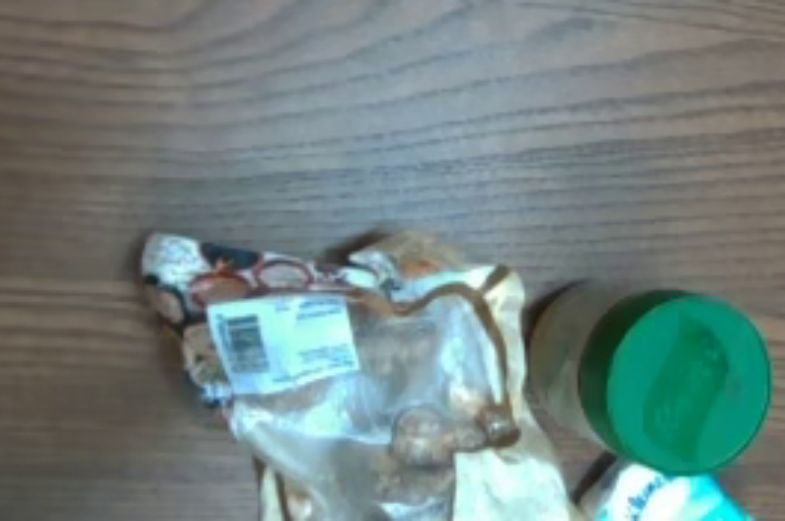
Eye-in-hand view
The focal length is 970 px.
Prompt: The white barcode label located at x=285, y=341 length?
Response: 4.8 cm.

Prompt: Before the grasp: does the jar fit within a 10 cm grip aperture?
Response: Yes.

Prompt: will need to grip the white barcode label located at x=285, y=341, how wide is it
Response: 3.4 cm.

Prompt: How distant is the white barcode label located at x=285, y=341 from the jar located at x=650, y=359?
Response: 13.0 cm.

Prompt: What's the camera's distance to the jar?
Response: 33.9 cm.

